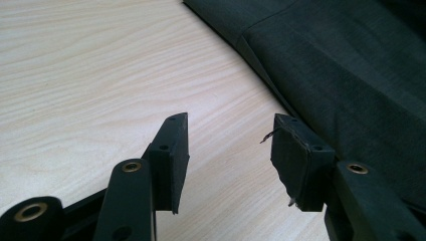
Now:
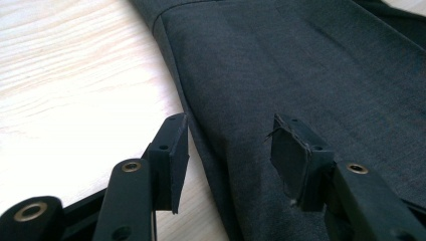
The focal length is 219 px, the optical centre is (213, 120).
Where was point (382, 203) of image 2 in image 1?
on the gripper
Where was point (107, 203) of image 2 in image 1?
on the gripper
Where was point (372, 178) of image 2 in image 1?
on the gripper
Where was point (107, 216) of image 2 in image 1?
on the gripper
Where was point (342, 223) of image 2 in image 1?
on the gripper
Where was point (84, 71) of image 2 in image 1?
[88, 106]
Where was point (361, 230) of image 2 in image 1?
on the gripper
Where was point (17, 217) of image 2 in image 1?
on the gripper
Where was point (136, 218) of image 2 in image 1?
on the gripper
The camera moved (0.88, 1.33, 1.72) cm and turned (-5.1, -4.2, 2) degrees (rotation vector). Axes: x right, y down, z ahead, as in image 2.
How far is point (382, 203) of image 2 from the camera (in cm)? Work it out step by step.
Match in image 1: it moves with the camera, so can't triangulate
Estimated depth ≈ 5.5 cm
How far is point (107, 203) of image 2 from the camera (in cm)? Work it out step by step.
Match in image 1: it moves with the camera, so can't triangulate
Estimated depth ≈ 5.5 cm
